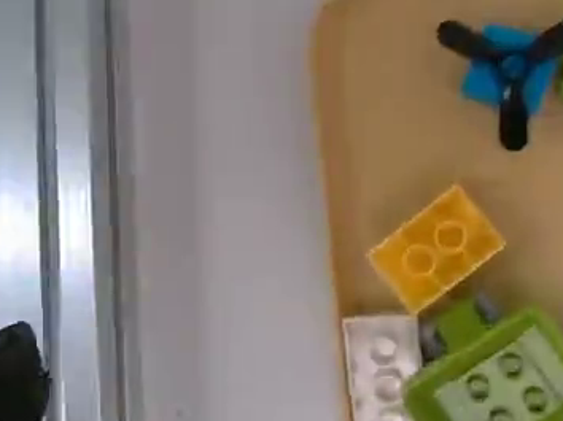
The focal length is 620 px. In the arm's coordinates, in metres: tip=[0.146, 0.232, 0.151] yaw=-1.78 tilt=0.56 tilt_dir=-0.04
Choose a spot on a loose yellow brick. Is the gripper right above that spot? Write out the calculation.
Loose yellow brick: pixel (439, 248)
Spot straight below the gripper: (388, 246)
Error right in the image: about 0.022 m
Error up in the image: about -0.002 m
Image right, in the arm's axes = (cos(yaw), sin(yaw)) = (cos(-1.78), sin(-1.78)) = (-0.208, -0.978)
Image up, in the arm's axes = (-sin(yaw), cos(yaw)) = (0.978, -0.208)
Move = error right * image right + error up * image up = 0.022 * (-0.208, -0.978) + (-0.002) * (0.978, -0.208) = (-0.007, -0.021) m
Goal = tip + move = (0.146, 0.232) + (-0.007, -0.021) = (0.139, 0.211) m
Distance to move = sqrt((-0.007)^2 + (-0.021)^2) = 0.022 m
Lined up (within 0.02 m)? 0.022 >= 0.02, so no
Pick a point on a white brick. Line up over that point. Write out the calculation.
White brick: pixel (385, 386)
Spot straight below the gripper: (388, 246)
Error right in the image: about -0.002 m
Error up in the image: about -0.062 m
Image right, in the arm's axes = (cos(yaw), sin(yaw)) = (cos(-1.78), sin(-1.78)) = (-0.208, -0.978)
Image up, in the arm's axes = (-sin(yaw), cos(yaw)) = (0.978, -0.208)
Move = error right * image right + error up * image up = -0.002 * (-0.208, -0.978) + (-0.062) * (0.978, -0.208) = (-0.060, 0.015) m
Goal = tip + move = (0.146, 0.232) + (-0.060, 0.015) = (0.086, 0.247) m
Distance to move = sqrt((-0.060)^2 + 0.015^2) = 0.062 m
Already lined up (within 0.02 m)? 0.062 >= 0.02, so no
